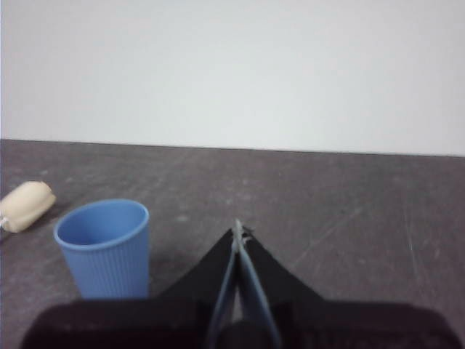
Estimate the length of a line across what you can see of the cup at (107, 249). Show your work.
True size ≈ 7.7 cm
Endpoints: (61, 249), (148, 249)
Apparent size = 148 - 61 = 87 px
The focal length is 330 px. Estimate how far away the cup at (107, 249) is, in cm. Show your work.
Depth = focal length · true size / apparent size = 330 · 7.7 / 87 = 29.2 cm
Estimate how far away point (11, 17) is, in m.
0.72
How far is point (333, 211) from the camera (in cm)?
51.6
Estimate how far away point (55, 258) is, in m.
0.42
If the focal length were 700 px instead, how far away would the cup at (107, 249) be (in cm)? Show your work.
Depth = focal length · true size / apparent size = 700 · 7.7 / 87 = 62.0 cm
